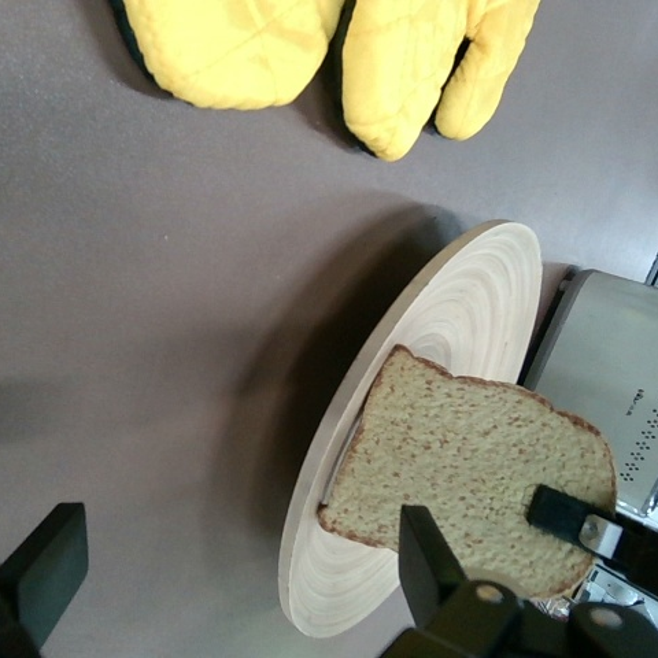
As viewed by the camera, the gripper fingers sit, relative to the plate at pixel (479,295), on the left.
To line up with the gripper, the toast at pixel (464,461) must be moved to the left in this image.
In image terms, the vertical direction the toast at pixel (464,461) must move to reach the plate at pixel (479,295) is up.
